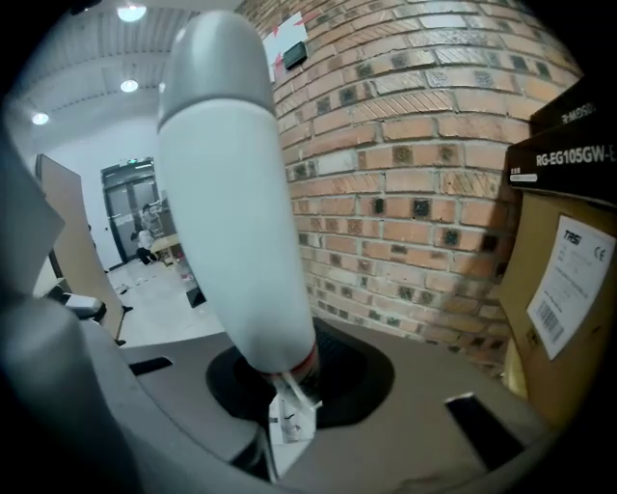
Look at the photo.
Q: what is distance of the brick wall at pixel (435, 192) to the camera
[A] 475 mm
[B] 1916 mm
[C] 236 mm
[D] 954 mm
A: [C] 236 mm
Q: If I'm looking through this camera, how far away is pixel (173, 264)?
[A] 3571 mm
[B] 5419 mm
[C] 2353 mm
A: [C] 2353 mm
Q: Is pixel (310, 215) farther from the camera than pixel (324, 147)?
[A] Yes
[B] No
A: [A] Yes
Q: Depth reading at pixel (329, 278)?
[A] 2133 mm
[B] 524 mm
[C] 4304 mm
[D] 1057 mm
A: [B] 524 mm
